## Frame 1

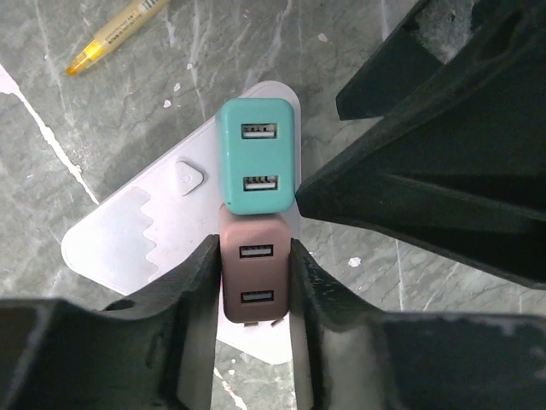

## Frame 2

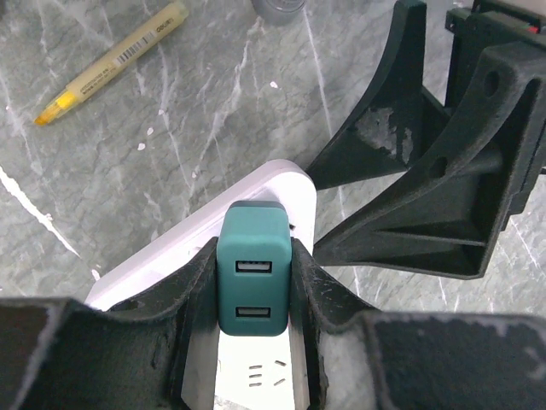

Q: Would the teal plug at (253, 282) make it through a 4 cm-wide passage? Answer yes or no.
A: Yes
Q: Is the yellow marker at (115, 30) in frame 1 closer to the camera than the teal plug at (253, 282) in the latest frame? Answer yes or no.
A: No
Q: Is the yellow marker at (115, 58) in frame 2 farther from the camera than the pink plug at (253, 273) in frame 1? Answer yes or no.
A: Yes
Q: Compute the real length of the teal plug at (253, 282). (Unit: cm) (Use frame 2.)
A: Approx. 5.4 cm
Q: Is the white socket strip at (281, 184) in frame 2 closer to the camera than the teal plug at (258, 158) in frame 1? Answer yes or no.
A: No
